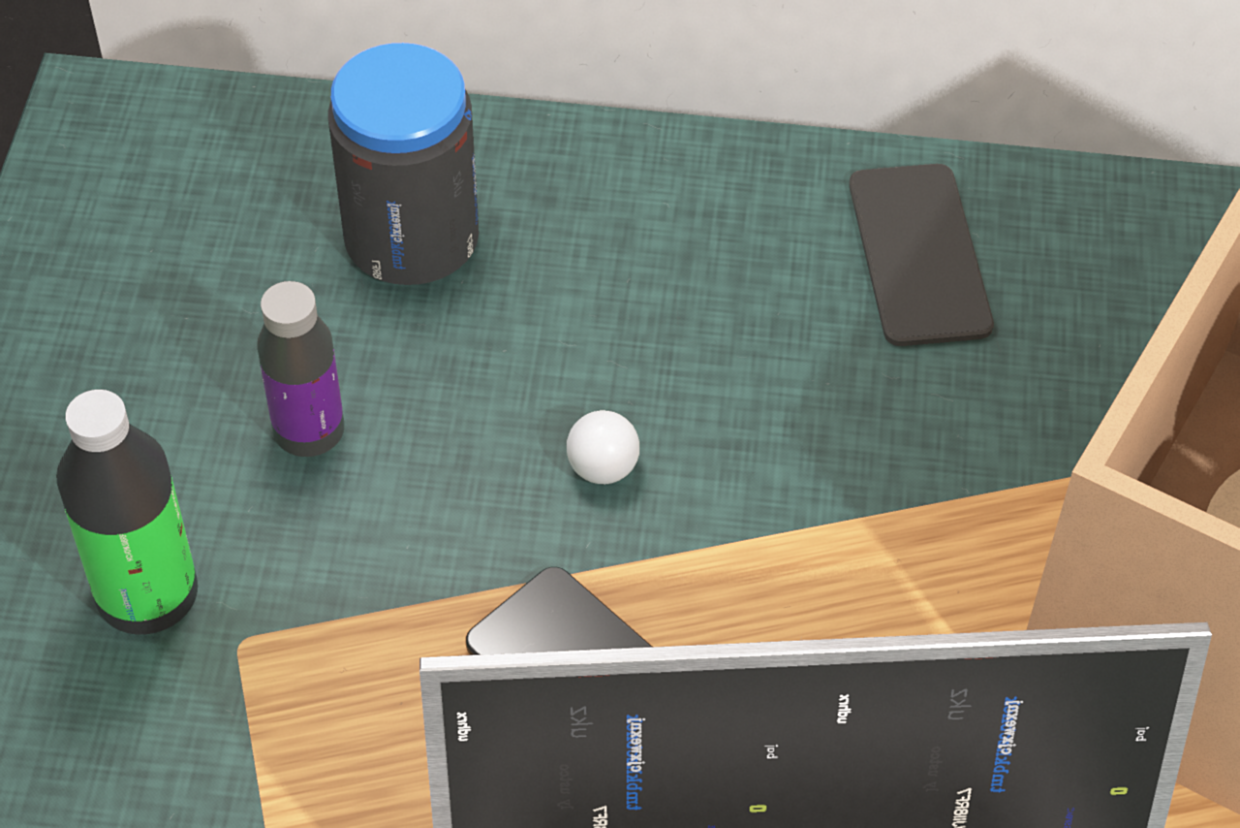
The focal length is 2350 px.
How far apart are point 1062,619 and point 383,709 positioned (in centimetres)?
37.2

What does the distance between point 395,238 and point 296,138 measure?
0.16 m

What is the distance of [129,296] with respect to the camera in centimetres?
146.7

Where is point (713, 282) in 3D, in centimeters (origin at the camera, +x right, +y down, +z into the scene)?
(5.9, -8.2, 147.8)

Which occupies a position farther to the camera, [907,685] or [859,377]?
[859,377]

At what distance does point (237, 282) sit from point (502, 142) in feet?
0.66

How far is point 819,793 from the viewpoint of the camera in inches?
44.37

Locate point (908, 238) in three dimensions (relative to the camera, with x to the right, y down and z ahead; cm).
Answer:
(18.3, -11.1, 149.0)

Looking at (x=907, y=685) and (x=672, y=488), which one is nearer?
(x=907, y=685)

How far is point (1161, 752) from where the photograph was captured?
1.12 m

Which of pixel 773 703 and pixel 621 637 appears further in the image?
pixel 621 637

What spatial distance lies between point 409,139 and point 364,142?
0.090 feet

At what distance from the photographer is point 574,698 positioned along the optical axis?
3.513 ft

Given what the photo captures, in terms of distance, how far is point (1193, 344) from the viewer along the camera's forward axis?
1258 millimetres

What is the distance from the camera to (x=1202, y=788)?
1266mm

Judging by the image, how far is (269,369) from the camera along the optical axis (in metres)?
1.33

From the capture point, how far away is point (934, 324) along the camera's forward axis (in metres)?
1.45
